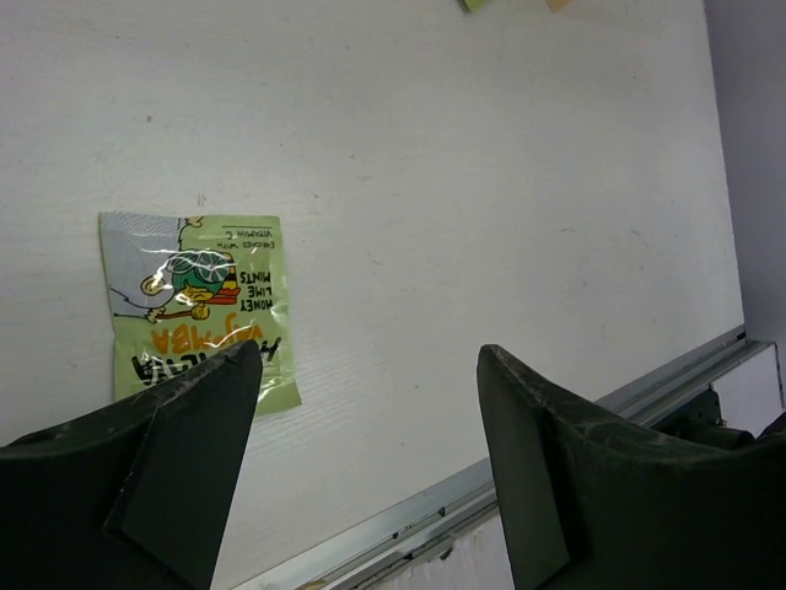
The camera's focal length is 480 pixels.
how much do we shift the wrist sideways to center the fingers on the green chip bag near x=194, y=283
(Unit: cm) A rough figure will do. Roughly 9 cm to the left for the green chip bag near x=194, y=283.
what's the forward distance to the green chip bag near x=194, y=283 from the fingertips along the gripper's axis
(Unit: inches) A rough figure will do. 3 in along the approach axis.
